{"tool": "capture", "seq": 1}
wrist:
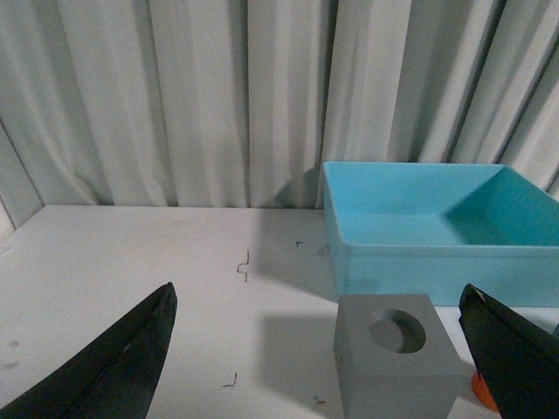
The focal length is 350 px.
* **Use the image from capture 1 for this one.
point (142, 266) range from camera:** 509 mm.
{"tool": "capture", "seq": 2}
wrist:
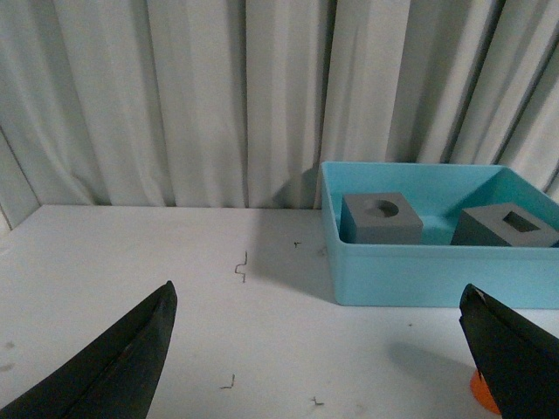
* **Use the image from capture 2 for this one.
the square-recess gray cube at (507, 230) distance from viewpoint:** 453 mm.
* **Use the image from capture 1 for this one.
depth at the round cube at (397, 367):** 277 mm.
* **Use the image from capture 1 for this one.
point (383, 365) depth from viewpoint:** 279 mm.
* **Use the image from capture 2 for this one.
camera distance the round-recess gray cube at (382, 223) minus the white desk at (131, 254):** -83 mm.
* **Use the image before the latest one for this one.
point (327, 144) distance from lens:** 564 mm.
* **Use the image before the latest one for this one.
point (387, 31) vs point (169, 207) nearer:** Point (387, 31).
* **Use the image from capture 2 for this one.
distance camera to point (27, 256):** 523 mm.
